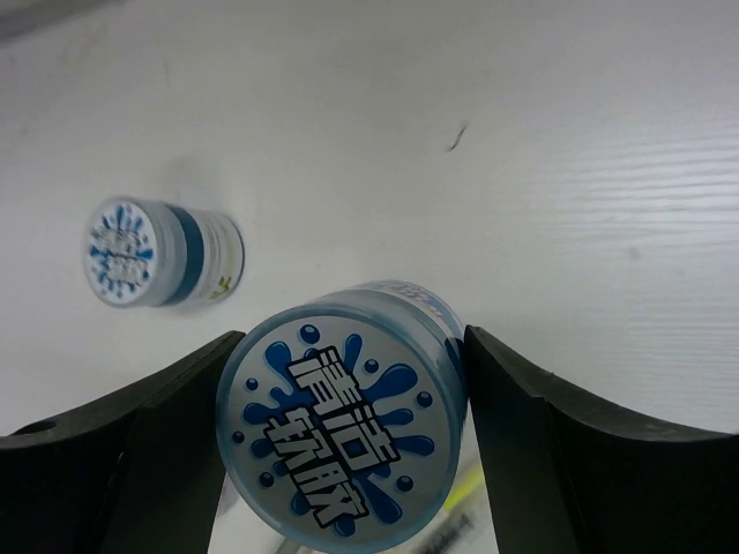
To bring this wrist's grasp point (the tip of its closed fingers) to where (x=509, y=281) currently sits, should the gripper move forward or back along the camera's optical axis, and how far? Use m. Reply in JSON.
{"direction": "forward", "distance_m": 0.089}

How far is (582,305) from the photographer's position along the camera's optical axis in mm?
225

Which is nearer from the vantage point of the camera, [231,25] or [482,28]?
[482,28]

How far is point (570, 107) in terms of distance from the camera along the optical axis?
226mm

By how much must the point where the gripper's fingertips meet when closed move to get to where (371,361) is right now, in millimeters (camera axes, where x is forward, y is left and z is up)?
(-45, -5, 1)

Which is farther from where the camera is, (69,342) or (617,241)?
(69,342)

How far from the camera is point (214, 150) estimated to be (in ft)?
1.04

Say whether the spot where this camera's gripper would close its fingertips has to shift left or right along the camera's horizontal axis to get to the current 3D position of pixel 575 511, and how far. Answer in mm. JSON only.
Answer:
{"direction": "right", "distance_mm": 36}

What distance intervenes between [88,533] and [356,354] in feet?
0.19

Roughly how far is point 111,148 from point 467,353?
0.34m

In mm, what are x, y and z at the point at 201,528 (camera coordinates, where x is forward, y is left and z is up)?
(107, 40, -59)

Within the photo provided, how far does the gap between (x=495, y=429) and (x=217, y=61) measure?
1.017 ft

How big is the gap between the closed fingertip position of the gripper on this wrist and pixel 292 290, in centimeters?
15.0

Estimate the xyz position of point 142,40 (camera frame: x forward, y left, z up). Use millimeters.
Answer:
(345, 175, 183)

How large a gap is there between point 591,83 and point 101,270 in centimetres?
28.2

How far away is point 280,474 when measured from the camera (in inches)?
4.39

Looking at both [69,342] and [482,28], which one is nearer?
[482,28]

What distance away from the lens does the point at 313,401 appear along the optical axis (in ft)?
0.35

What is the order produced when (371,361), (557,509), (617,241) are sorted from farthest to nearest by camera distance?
(617,241) → (371,361) → (557,509)

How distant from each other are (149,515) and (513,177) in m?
0.21

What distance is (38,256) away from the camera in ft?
1.30

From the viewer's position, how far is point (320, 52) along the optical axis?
0.926 ft

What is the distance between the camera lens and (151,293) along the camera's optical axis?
0.829 ft

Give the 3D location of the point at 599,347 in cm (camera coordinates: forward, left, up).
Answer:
(22.2, -11.1, -3.3)

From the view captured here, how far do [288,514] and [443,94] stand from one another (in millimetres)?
221

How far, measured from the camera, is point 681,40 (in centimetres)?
20.7

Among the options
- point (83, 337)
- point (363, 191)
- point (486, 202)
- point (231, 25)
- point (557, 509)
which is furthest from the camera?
point (83, 337)
